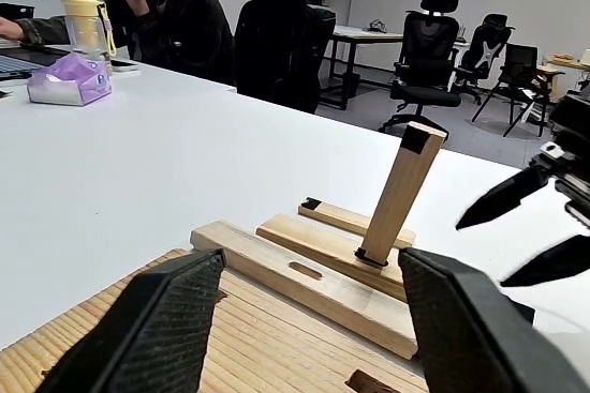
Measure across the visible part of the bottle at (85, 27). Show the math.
True size ≈ 8.5 cm
Edge pixels: (68, 32), (107, 23)
Apparent size = sqrt((107 - 68)^2 + (32 - 23)^2) = 40 px
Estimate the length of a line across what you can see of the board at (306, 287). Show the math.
True size ≈ 3.6 cm
Edge pixels: (299, 302), (318, 265)
Apparent size = sqrt((318 - 299)^2 + (302 - 265)^2) = 42 px
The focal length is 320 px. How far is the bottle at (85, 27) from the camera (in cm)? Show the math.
Depth = focal length * true size / apparent size = 320 * 8.5 / 40 = 68.0 cm
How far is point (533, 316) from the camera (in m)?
0.286
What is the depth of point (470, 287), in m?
0.068
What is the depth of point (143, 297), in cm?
6.5
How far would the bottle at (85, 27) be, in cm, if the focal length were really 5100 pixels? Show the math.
Depth = focal length * true size / apparent size = 5100 * 8.5 / 40 = 1083.8 cm
